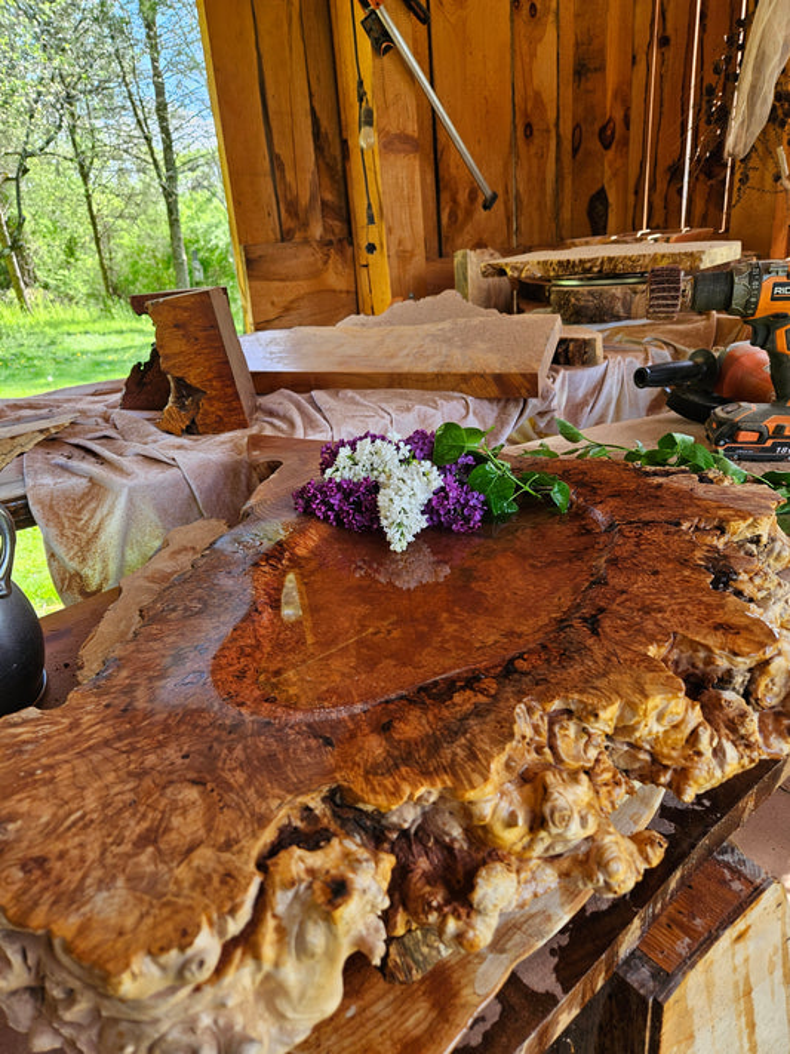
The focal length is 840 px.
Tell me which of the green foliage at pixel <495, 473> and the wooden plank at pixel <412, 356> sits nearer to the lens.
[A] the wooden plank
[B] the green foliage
B
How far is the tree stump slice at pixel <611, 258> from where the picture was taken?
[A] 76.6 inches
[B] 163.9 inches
A
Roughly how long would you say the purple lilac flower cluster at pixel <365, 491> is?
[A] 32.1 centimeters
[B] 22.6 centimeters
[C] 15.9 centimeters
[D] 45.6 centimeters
B
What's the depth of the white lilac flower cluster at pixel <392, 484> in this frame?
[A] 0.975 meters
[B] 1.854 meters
A
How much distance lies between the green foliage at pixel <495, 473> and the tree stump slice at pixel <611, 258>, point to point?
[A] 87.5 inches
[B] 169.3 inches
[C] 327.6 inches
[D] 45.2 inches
D
